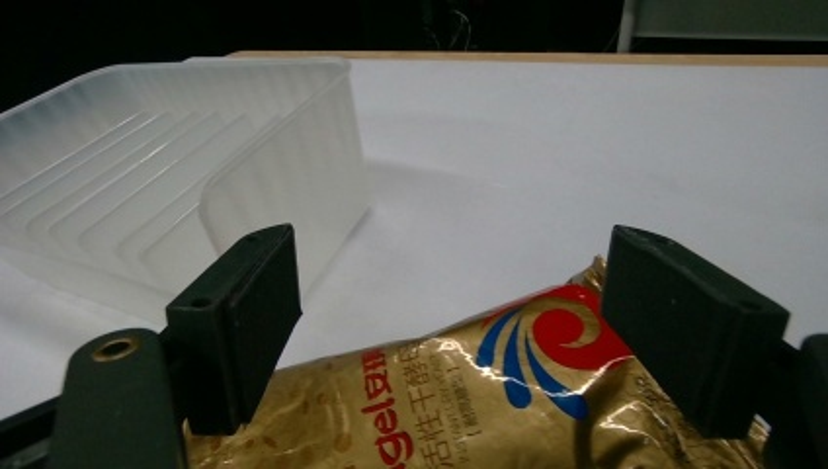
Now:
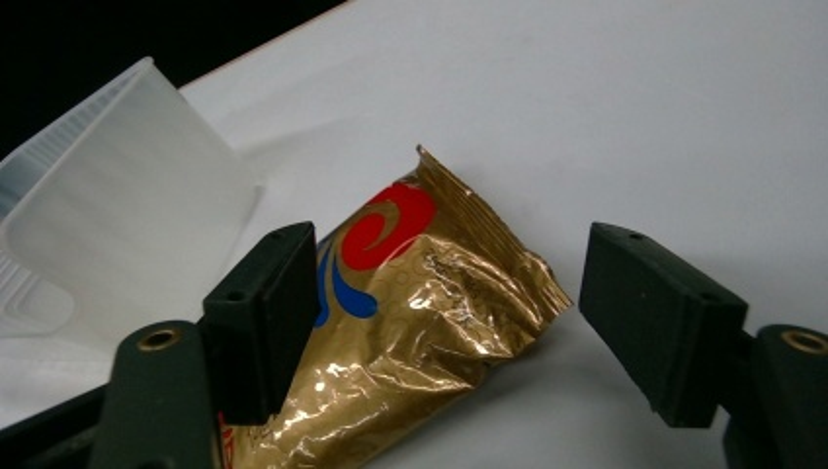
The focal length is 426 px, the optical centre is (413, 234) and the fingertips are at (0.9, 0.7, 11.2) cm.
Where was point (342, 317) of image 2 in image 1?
[548, 407]
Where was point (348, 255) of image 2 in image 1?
[544, 344]
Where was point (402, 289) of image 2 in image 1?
[610, 401]
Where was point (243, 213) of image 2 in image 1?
[348, 229]
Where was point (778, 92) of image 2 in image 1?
out of view
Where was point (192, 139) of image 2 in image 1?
[347, 144]
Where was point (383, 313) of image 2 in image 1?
[592, 420]
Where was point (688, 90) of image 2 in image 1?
out of view
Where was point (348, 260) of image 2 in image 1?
[546, 350]
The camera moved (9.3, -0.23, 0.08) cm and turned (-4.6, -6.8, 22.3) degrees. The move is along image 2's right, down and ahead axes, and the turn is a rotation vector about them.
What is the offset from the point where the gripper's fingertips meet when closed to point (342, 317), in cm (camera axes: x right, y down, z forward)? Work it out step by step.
Match in image 1: (548, 407)
Lens distortion: small
Without the rotation = (548, 407) rotated by (4.6, 6.8, -22.3) degrees = (653, 302)
Disparity in x = 653 - 342 = 311 px
Pixels from centre = 653 - 413 = 240 px
Depth = (focal length × move right - pixels from centre × move ahead) / disparity = (426 × 9.3 - 240 × 0.08) / 311 = (3961.8 - 19.2) / 311 = 3942.6 / 311 = 12.7 cm
Right of the camera = (x - centre x) × depth / focal length = (342 - 413) × 12.7 / 426 = -2.1 cm
Down from the camera = (y - centre y) × depth / focal length = (317 - 234) × 12.7 / 426 = 2.5 cm
From the fingertips = (right, down, depth) - fingertips = (-2.1, 2.5, 12.7) - (0.9, 0.7, 11.2) = (-3.0, 1.8, 1.5) cm
Between the fingers? no
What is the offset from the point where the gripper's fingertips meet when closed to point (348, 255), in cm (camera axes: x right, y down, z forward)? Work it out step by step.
Match in image 1: (544, 344)
Lens distortion: small
Without the rotation = (544, 344) rotated by (4.6, 6.8, -22.3) degrees = (626, 244)
Disparity in x = 626 - 348 = 278 px
Pixels from centre = 626 - 413 = 213 px
Depth = (focal length × move right - pixels from centre × move ahead) / disparity = (426 × 9.3 - 213 × 0.08) / 278 = (3961.8 - 17.04) / 278 = 3944.76 / 278 = 14.2 cm
Right of the camera = (x - centre x) × depth / focal length = (348 - 413) × 14.2 / 426 = -2.2 cm
Down from the camera = (y - centre y) × depth / focal length = (255 - 234) × 14.2 / 426 = 0.7 cm
From the fingertips = (right, down, depth) - fingertips = (-2.2, 0.7, 14.2) - (0.9, 0.7, 11.2) = (-3.1, 0.0, 3.0) cm
Between the fingers? no
